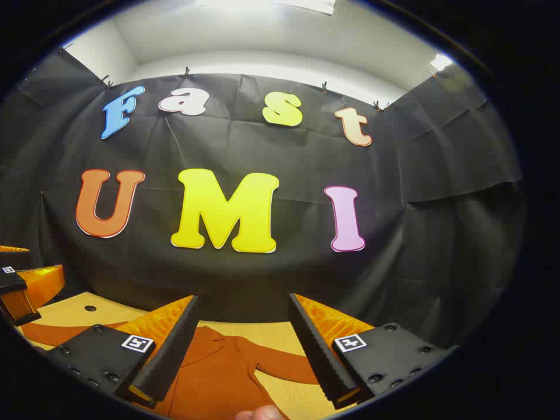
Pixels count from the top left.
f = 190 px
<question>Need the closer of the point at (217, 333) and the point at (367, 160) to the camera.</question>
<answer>The point at (217, 333)</answer>
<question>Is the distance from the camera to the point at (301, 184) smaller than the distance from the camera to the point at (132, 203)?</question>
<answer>No</answer>
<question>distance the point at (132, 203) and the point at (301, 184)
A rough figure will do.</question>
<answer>63 centimeters</answer>
